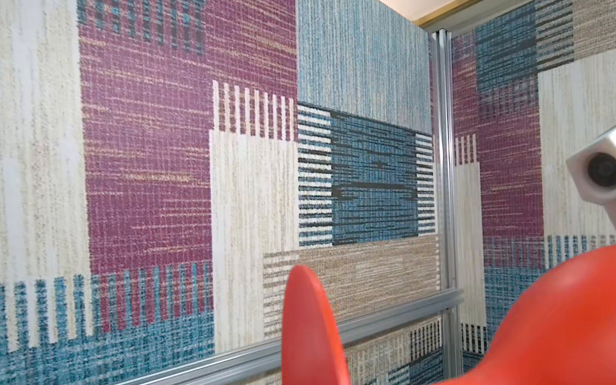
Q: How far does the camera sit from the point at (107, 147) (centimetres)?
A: Measured from the camera, the point at (107, 147) is 45.2 cm away.
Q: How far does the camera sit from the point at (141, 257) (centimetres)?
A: Measured from the camera, the point at (141, 257) is 46.5 cm away.
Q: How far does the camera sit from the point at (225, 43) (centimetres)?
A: Measured from the camera, the point at (225, 43) is 54.3 cm away.
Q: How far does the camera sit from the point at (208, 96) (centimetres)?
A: Measured from the camera, the point at (208, 96) is 52.3 cm away.
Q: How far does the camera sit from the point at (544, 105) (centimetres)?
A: Measured from the camera, the point at (544, 105) is 69.9 cm away.
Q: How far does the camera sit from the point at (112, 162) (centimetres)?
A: Measured from the camera, the point at (112, 162) is 45.3 cm away.
